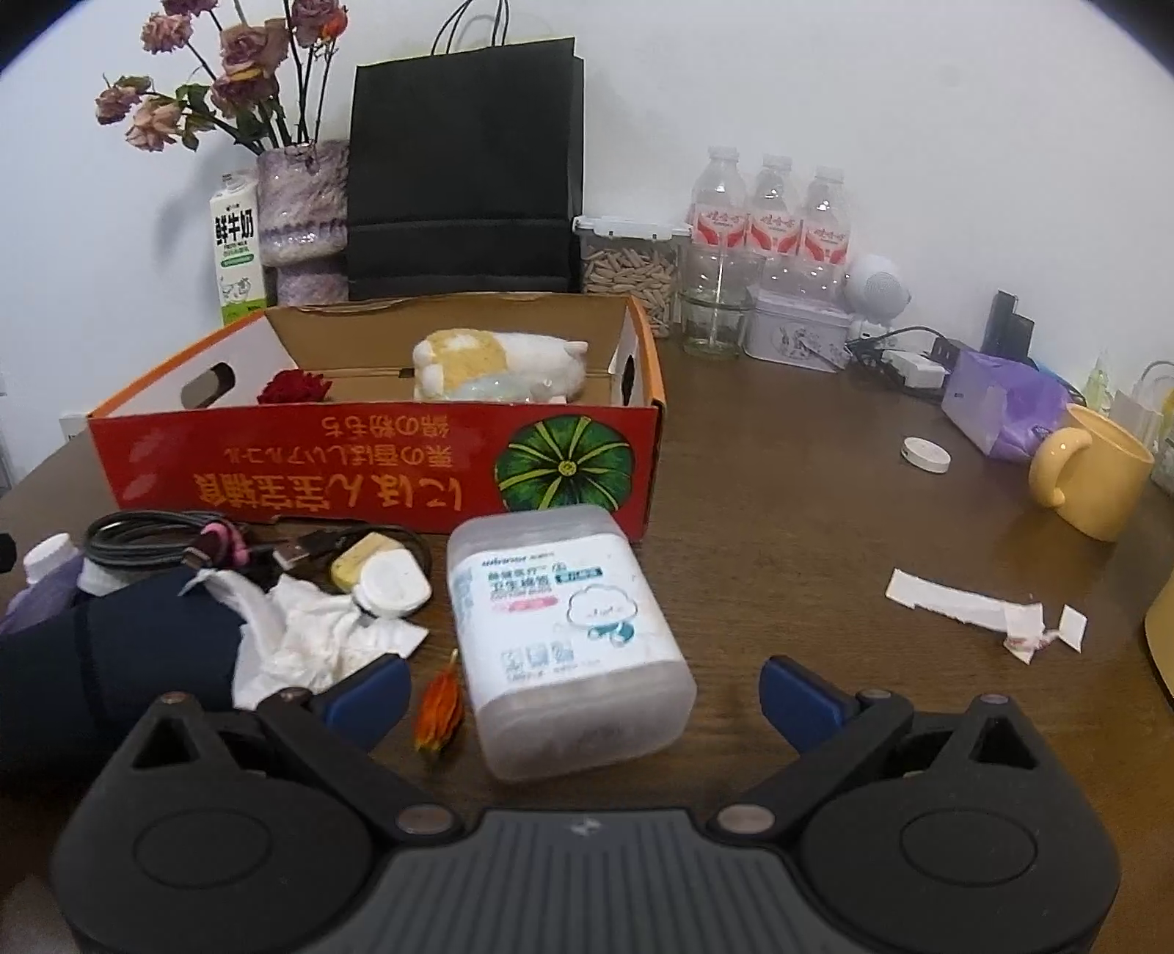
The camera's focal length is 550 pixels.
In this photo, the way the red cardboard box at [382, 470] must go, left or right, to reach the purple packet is right.
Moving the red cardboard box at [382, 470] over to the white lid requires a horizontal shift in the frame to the right.
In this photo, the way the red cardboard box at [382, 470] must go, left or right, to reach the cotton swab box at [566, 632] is right.
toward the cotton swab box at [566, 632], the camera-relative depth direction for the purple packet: closer
